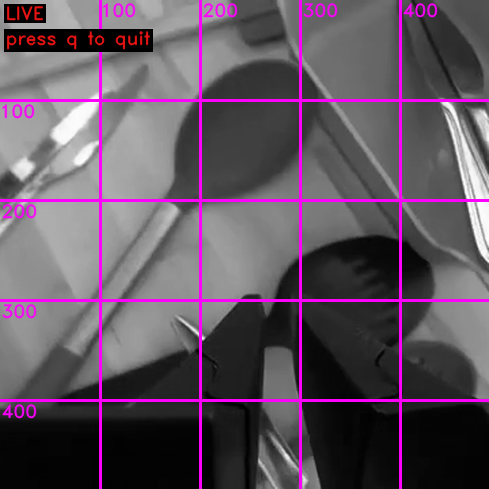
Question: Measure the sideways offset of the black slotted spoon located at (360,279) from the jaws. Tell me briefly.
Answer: Maybe 5.6 cm right.

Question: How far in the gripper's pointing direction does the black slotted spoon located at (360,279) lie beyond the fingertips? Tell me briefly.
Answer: Approx. 13.1 cm.

